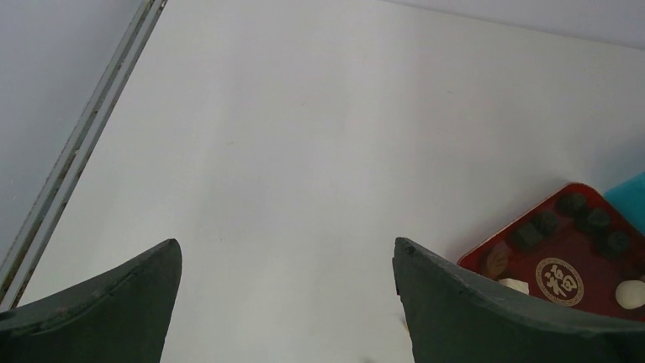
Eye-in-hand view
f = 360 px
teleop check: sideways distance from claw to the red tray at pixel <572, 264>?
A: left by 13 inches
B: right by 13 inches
B
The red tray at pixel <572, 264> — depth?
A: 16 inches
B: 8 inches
A
